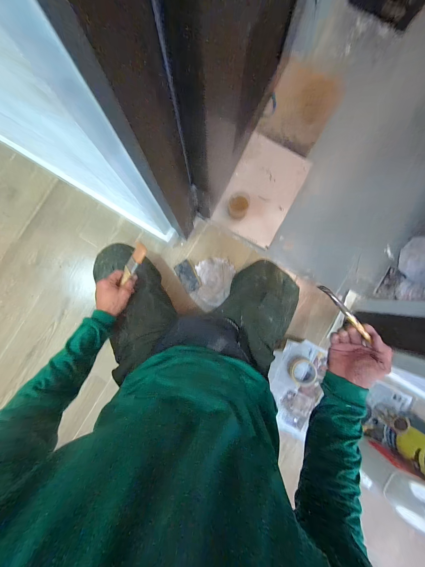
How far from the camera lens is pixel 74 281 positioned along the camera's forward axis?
0.79m

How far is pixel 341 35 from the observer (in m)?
0.81

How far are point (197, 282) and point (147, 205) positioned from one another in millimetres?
318

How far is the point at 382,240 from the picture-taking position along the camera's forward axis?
79.8 centimetres

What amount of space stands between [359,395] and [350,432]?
6.4cm

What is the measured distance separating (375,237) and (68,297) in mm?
1232

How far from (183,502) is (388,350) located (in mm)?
420

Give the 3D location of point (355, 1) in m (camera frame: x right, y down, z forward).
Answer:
(0.559, -1.102, 0.796)

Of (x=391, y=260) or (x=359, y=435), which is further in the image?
(x=391, y=260)

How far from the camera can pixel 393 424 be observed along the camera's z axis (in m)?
0.70

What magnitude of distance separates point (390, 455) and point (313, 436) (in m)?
0.61

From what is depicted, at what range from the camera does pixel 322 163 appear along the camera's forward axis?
0.80 meters

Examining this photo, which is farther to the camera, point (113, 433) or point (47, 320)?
point (47, 320)

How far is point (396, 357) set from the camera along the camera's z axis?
0.71 meters

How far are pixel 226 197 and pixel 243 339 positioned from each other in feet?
1.79

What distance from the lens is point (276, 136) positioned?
2.635ft

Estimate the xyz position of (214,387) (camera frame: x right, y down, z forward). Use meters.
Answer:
(0.003, 0.206, 0.405)

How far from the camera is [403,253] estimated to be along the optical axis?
31.23 inches

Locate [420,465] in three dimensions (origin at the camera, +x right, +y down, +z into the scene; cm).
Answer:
(65.1, 57.1, 63.8)

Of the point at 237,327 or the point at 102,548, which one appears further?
the point at 237,327

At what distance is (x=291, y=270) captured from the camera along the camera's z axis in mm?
820

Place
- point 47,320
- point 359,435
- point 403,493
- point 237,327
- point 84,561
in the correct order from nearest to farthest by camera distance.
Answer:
point 84,561, point 359,435, point 237,327, point 403,493, point 47,320

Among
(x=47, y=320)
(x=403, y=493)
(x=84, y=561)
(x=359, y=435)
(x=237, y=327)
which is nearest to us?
(x=84, y=561)
